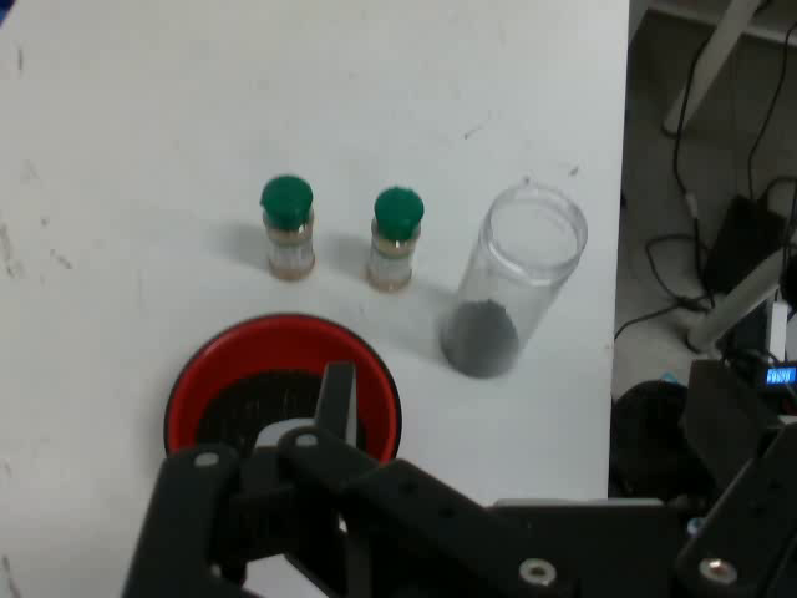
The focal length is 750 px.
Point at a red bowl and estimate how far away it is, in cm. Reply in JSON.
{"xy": [287, 341], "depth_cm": 54.8}
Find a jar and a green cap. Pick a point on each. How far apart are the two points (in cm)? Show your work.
Jar: at (287, 199), depth: about 53.4 cm
Green cap: at (400, 206), depth: about 54.0 cm
Difference in the image plane: about 8.0 cm
Depth difference = 54.0 - 53.4 = 0.6 cm
Total distance = sqrt(difference in the image plane^2 + depth difference^2) = sqrt(8.0^2 + 0.6^2) = 8.0 cm
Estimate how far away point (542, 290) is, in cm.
46.4
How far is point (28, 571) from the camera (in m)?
0.506
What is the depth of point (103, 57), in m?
0.705
